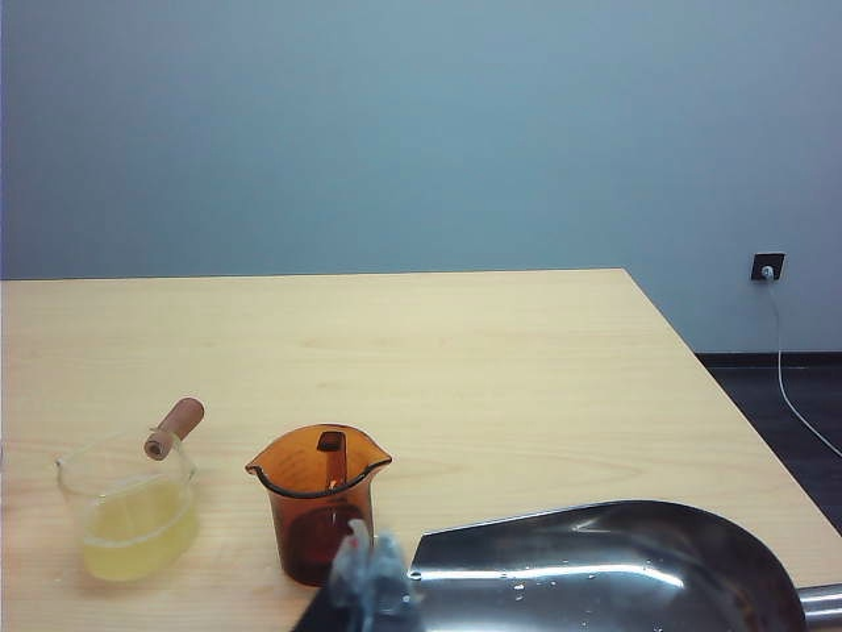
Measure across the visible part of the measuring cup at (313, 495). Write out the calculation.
Actual size ≈ 6.5 cm
Opposite edges: (276, 533), (369, 438)
Size in pixels = √((369 − 276)² + (533 − 438)²) = 133 px
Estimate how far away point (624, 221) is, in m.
1.813
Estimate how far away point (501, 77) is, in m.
1.616
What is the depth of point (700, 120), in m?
1.699
